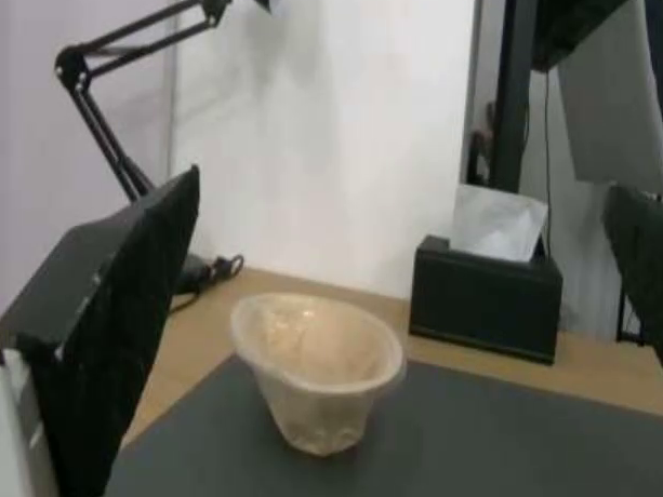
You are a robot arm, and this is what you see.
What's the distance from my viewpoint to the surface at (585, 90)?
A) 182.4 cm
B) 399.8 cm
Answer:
A)
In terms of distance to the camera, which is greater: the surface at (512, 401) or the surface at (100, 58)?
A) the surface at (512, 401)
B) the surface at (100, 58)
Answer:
B)
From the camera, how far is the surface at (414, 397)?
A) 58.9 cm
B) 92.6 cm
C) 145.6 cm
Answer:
A)
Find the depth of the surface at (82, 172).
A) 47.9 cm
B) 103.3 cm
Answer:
B)
